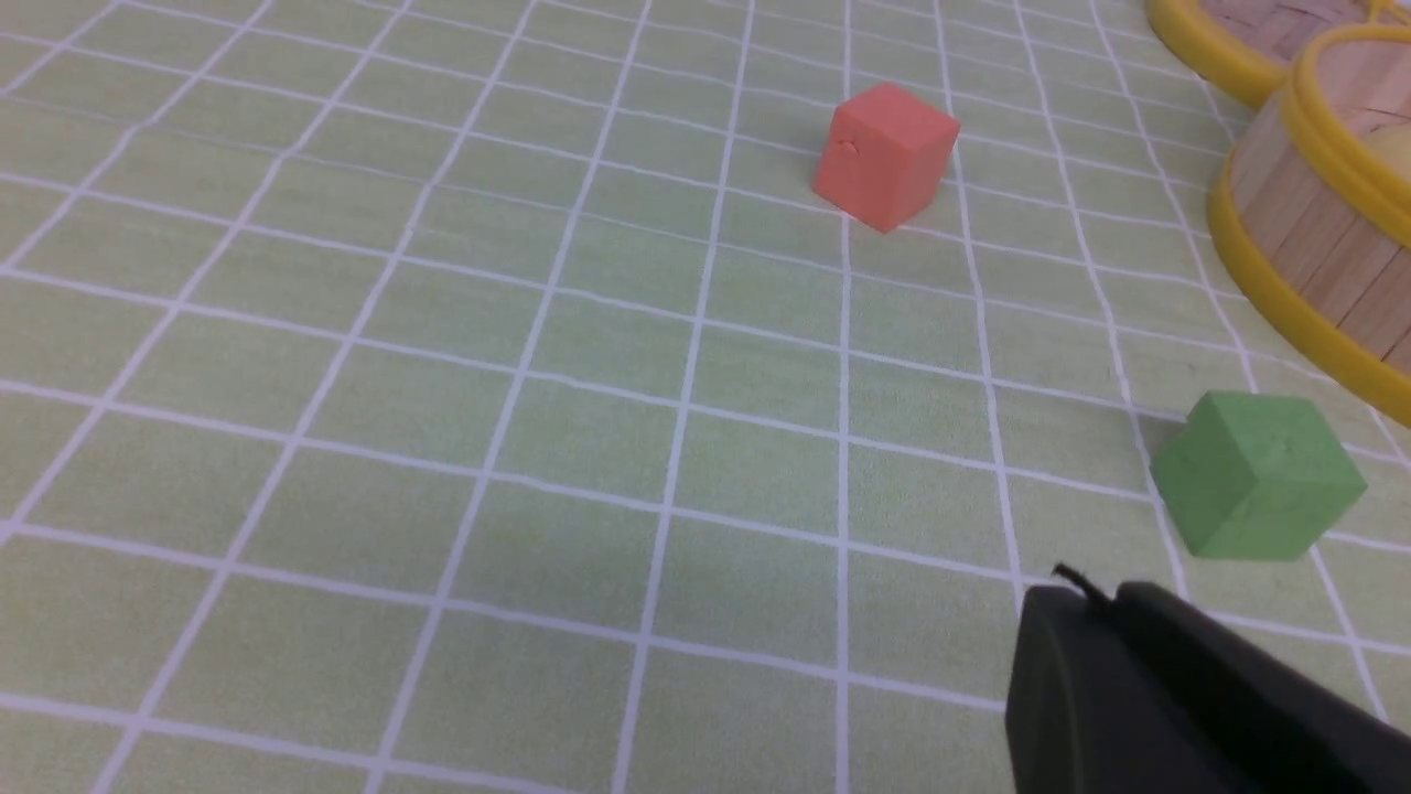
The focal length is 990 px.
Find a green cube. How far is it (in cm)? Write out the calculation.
Position in the image: (1256, 475)
Edge pixels: (1185, 545), (1317, 409)
Size in pixels = √((1317 − 1185)² + (545 − 409)²) = 190 px
True size ≈ 5.4 cm
Depth = focal length × true size ÷ size in pixels = 990 × 5.4 ÷ 190 = 28.1 cm
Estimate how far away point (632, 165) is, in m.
0.373
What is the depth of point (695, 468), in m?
0.273
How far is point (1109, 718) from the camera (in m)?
0.089
